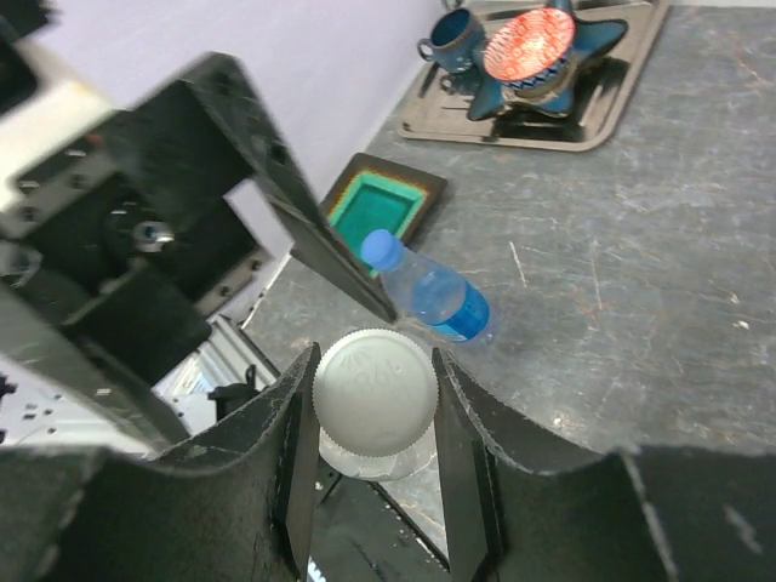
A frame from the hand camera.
nearer to lens (the white cap at 376,393 / the bottle at 424,287): the white cap
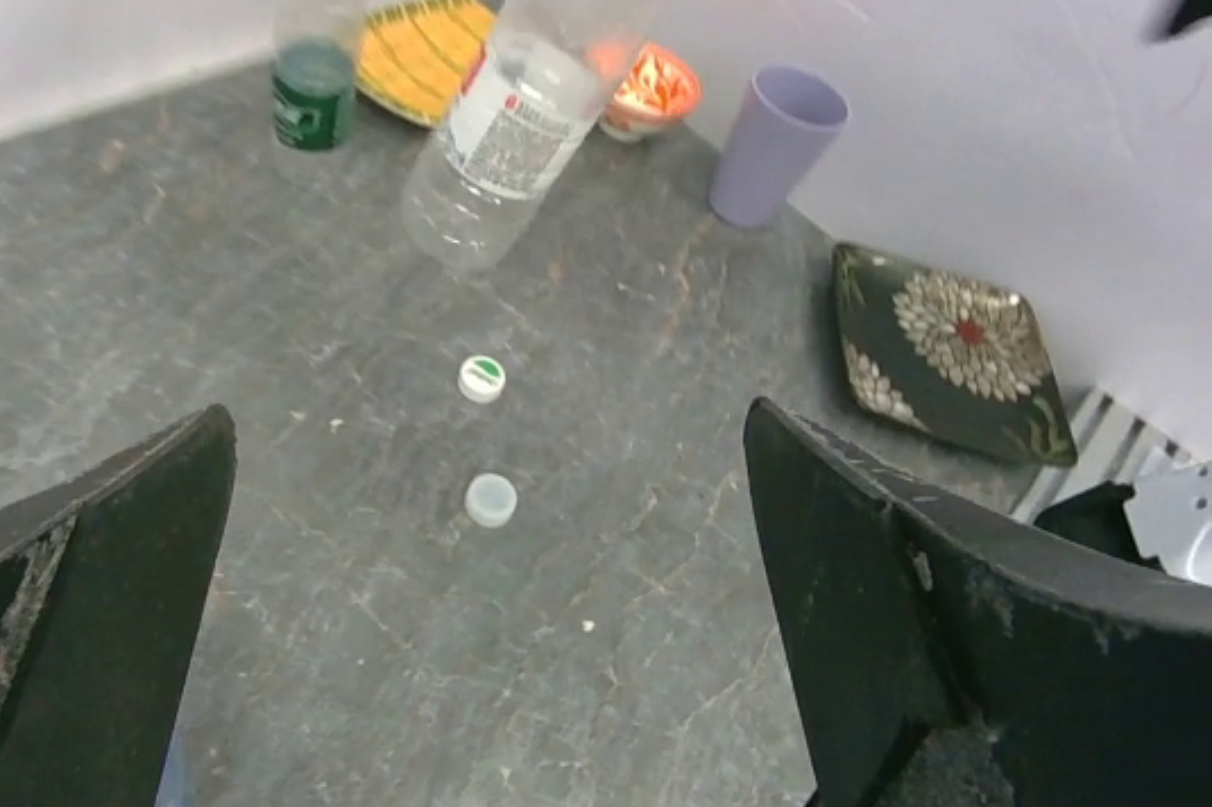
nearer to lens (the dark floral plate / the white cap at 490,493): the white cap
